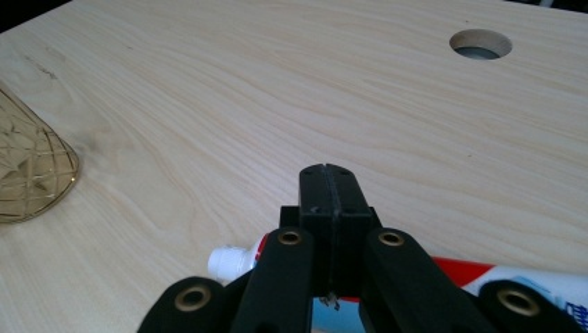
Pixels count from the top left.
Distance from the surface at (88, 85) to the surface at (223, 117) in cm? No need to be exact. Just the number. 17
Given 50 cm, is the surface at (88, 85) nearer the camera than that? yes
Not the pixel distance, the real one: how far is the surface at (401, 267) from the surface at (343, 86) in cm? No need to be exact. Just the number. 21
